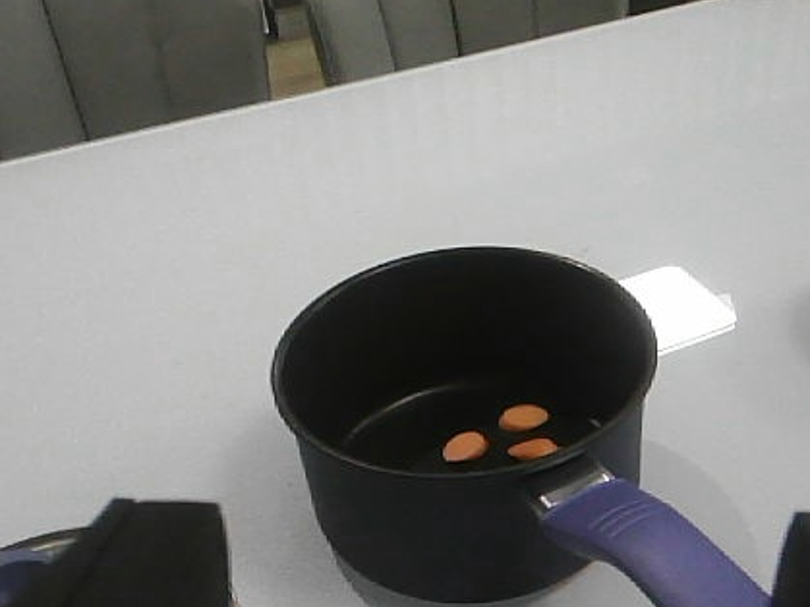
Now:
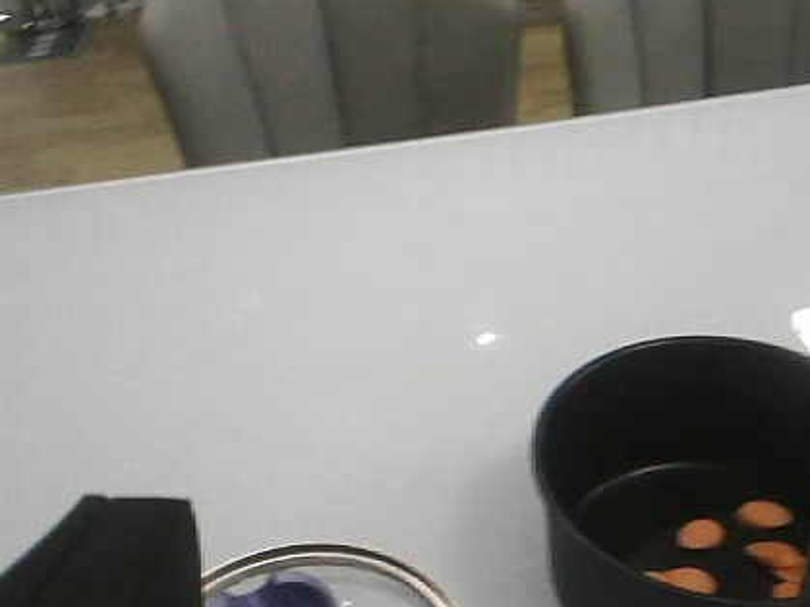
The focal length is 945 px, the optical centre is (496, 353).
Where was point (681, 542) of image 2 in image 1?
[447, 457]
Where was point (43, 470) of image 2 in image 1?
out of view
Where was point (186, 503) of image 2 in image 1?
on the gripper
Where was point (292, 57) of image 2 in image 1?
[19, 68]
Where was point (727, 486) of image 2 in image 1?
[487, 398]
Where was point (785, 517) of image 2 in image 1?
[542, 416]
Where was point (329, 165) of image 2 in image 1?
[58, 160]
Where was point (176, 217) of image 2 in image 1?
out of view
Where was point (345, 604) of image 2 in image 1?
hidden
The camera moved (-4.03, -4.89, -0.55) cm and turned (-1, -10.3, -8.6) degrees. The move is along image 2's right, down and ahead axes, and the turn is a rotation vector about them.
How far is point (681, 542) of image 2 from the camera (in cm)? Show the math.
In image 1: (447, 457)
Lens distortion: small
With the camera's turn undone = (447, 457) rotated by (1, 10.3, 8.6) degrees = (603, 445)
Shift in y = 445 − 542 = -97 px
Pixels from centre = 445 − 353 = 92 px
Depth = (focal length × move down − pixels from centre × move ahead) / shift = (945 × (-4.89) − 92 × (-0.55)) / (-97) = (-4621.05 − (-50.6)) / (-97) = -4570.45 / (-97) = 47.1 cm
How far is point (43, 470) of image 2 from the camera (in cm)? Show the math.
In image 1: out of view, so can't triangulate
Depth by eye ≈ 55.6 cm
